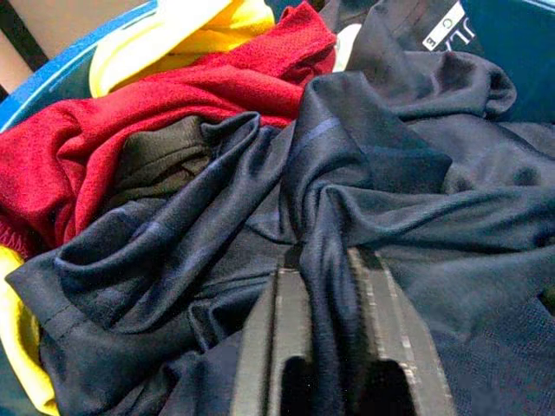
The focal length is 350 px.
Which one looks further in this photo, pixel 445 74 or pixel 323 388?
pixel 445 74

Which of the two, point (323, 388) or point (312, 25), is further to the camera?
point (312, 25)

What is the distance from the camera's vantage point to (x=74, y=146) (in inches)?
4.98

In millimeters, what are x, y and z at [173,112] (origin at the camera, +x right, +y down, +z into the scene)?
(-39, -35, 130)

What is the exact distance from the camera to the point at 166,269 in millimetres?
114

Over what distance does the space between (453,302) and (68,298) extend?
0.113m

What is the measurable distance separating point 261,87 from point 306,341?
100 mm

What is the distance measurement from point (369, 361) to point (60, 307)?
3.65 inches

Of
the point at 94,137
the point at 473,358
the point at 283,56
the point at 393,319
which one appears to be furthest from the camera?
the point at 283,56

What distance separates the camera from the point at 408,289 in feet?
0.334

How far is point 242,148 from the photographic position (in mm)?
125

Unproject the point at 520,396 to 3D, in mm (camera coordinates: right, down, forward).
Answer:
(63, 50, 96)

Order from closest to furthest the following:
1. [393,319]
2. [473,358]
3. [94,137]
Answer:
[393,319], [473,358], [94,137]

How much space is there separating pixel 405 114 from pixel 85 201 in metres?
0.132

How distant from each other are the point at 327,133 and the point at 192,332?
0.240ft

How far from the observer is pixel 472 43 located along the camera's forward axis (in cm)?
18.9

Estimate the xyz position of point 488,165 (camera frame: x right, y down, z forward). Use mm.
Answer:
(73, -15, 126)

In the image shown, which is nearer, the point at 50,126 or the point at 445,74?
the point at 50,126

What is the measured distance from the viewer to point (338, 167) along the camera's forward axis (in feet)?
0.361

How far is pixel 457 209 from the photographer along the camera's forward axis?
0.107 metres

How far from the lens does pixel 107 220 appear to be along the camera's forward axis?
0.114 metres

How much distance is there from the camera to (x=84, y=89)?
0.162 metres

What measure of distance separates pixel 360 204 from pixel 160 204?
2.64 inches
